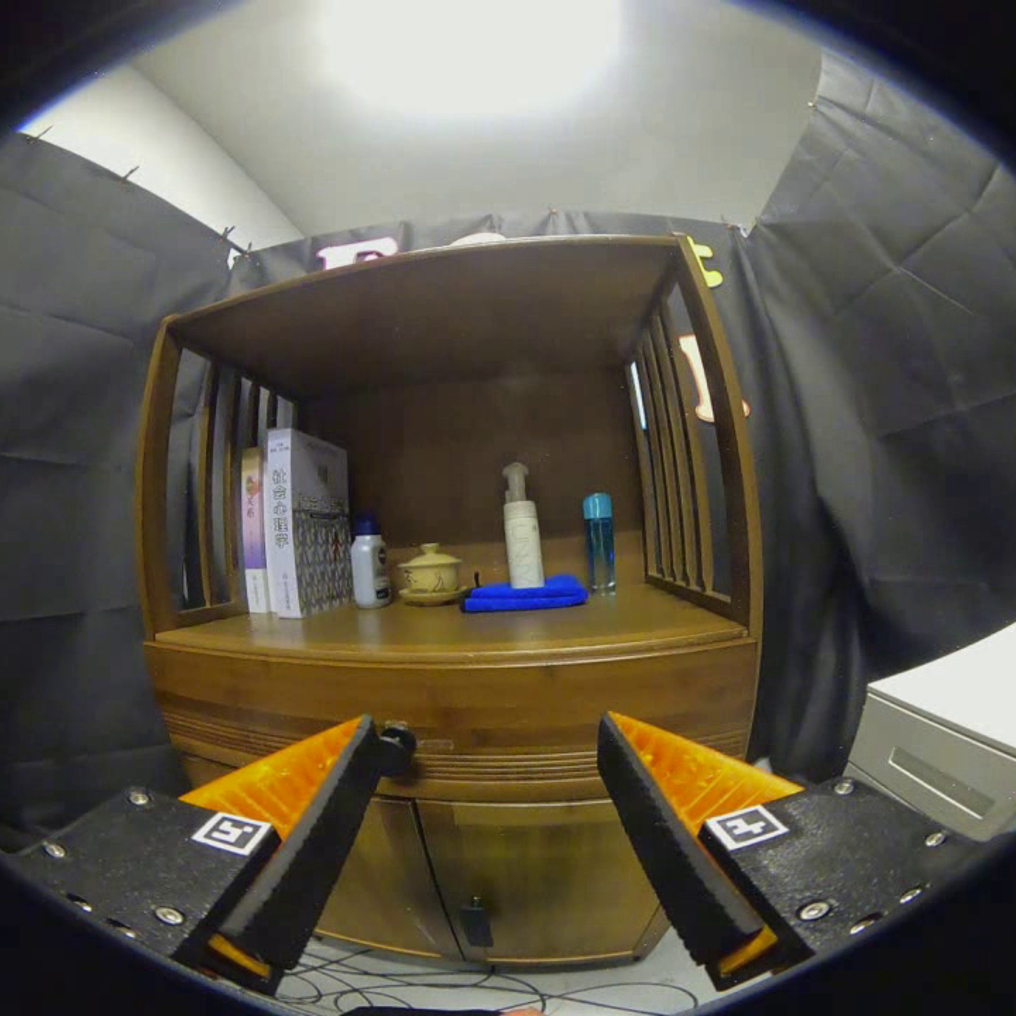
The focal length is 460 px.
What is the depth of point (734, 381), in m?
0.290
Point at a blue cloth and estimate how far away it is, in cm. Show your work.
Location: (562, 594)
Opposite edges: (465, 600), (584, 588)
Size in pixels = √((584 - 465)² + (600 - 588)²) = 120 px
Physical size ≈ 13.0 cm
Distance from the camera = focal length · physical size / size in pixels = 460 · 13.0 / 120 = 49.8 cm
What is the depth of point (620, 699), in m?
0.294
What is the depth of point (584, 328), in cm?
49.9
